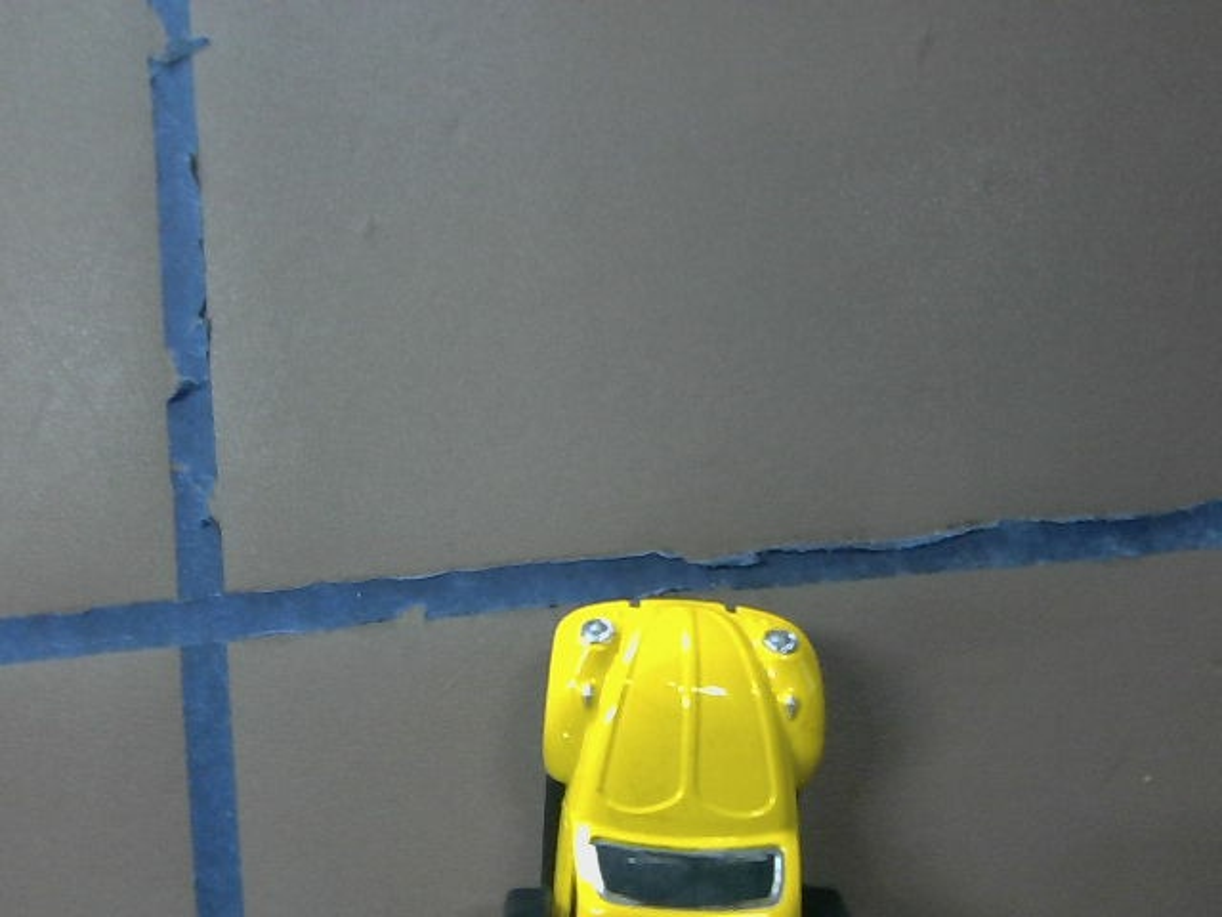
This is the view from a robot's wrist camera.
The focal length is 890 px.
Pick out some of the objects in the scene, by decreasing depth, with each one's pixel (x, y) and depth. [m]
1. blue tape: [189, 411], 0.191 m
2. blue tape: [1007, 543], 0.178 m
3. yellow toy car: [682, 738], 0.138 m

